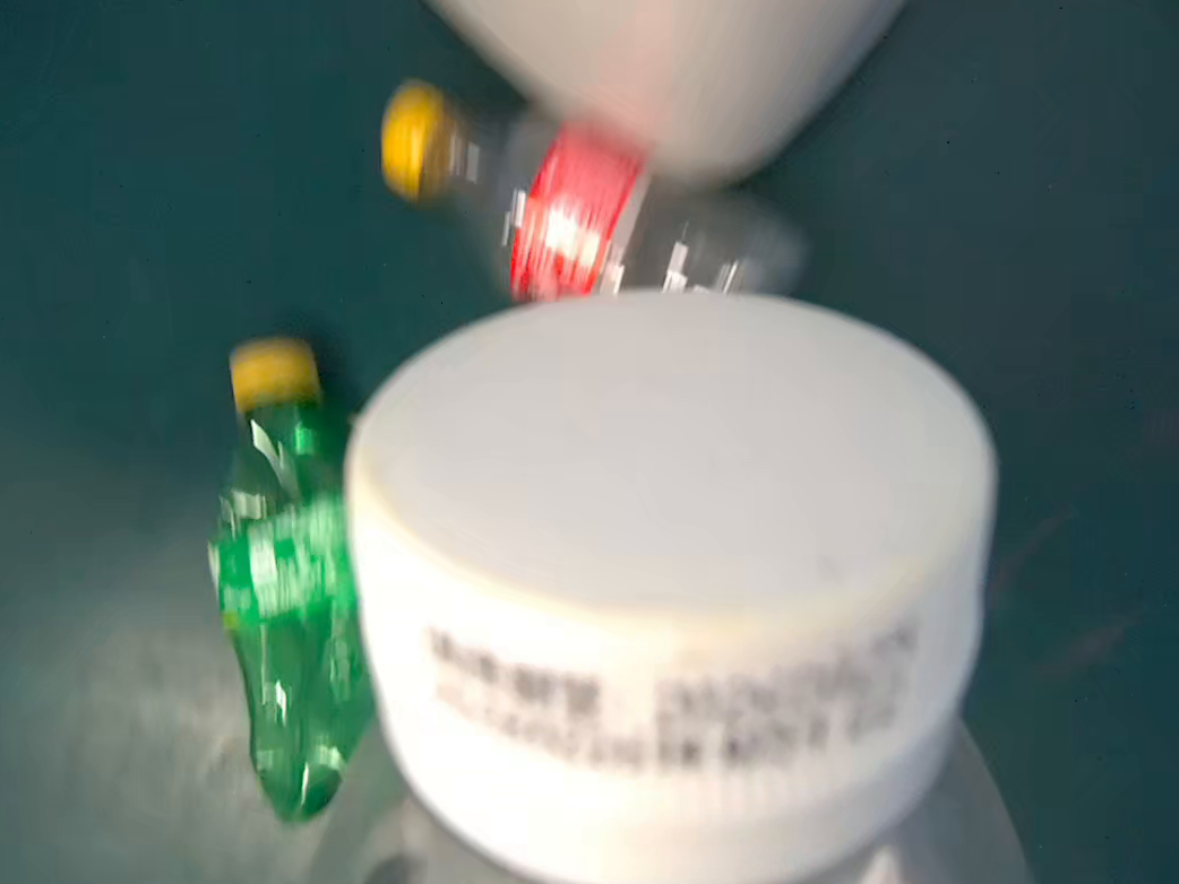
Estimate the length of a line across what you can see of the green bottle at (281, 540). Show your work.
Real size ≈ 16.5 cm
Edge pixels: (262, 339), (309, 818)
Apparent size = √((309 - 262)² + (818 - 339)²) = 481 px
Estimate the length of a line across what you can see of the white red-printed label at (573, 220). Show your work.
Real size ≈ 3.6 cm
Edge pixels: (519, 199), (615, 238)
Apparent size = √((615 - 519)² + (238 - 199)²) = 104 px
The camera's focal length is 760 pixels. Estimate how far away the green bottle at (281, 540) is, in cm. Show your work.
Depth = focal length · real size / apparent size = 760 · 16.5 / 481 = 26.1 cm
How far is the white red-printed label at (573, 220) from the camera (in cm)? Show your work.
Depth = focal length · real size / apparent size = 760 · 3.6 / 104 = 26.3 cm
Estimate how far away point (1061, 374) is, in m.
0.330
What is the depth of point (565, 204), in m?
0.260
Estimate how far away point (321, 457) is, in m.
0.285
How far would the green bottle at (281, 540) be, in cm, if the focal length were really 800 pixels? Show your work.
Depth = focal length · real size / apparent size = 800 · 16.5 / 481 = 27.4 cm
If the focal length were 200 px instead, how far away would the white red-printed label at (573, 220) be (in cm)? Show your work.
Depth = focal length · real size / apparent size = 200 · 3.6 / 104 = 6.9 cm
